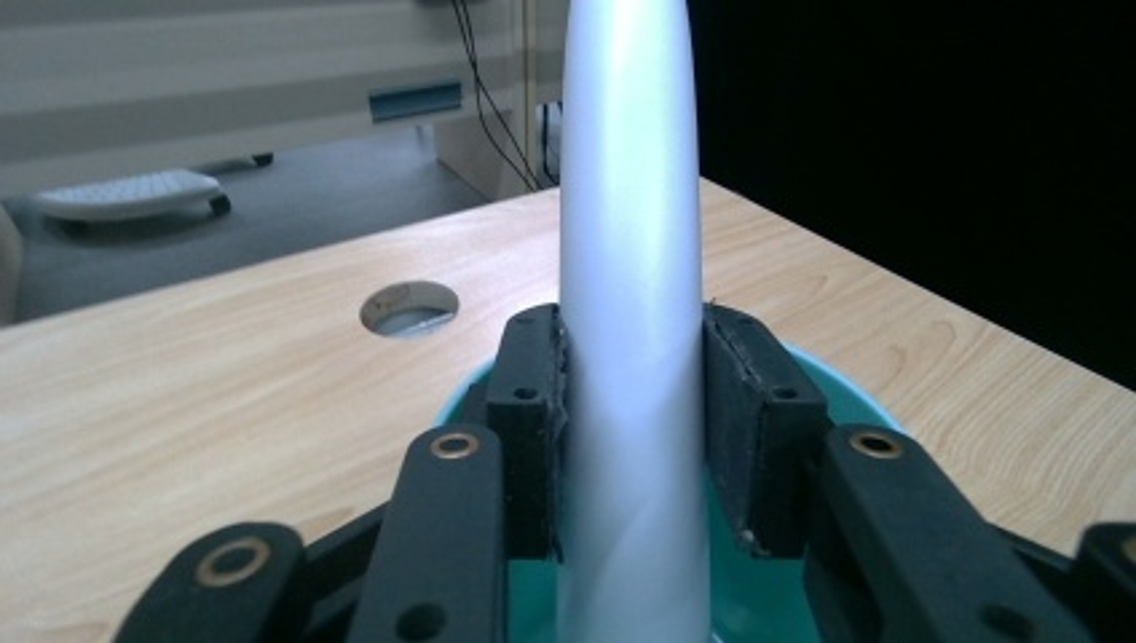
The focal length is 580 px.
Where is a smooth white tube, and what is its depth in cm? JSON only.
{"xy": [633, 588], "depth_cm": 8.6}
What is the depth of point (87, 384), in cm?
24.7
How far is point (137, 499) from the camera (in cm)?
20.3
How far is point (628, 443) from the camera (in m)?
0.089
